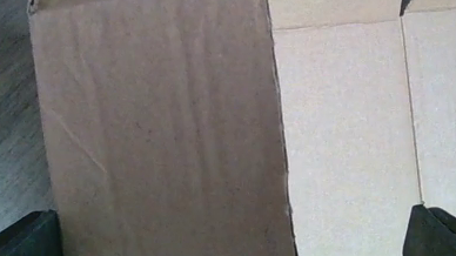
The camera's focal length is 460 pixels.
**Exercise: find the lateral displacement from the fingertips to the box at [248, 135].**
0.2cm right

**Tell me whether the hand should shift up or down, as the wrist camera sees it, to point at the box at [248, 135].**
Up

